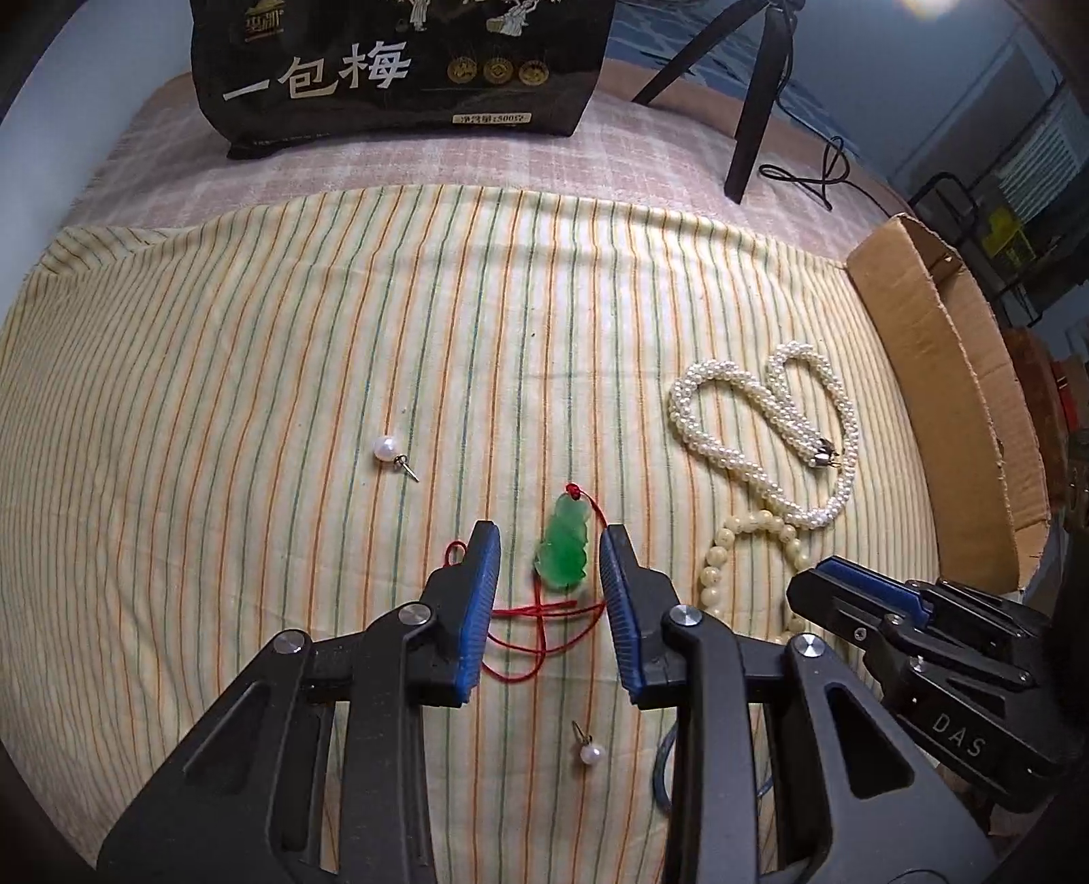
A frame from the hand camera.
<question>The green jade pendant, length end to end? A rough figure will do.</question>
<answer>3cm</answer>
<question>Does a 3cm opening suffice to grasp the green jade pendant across its width?</question>
<answer>yes</answer>
<question>Along the viewing direction, how far away is the tripod? A rough figure will do.</question>
<answer>19cm</answer>
<question>What's the z-distance of the green jade pendant from the camera? A rough figure will do.</question>
<answer>13cm</answer>
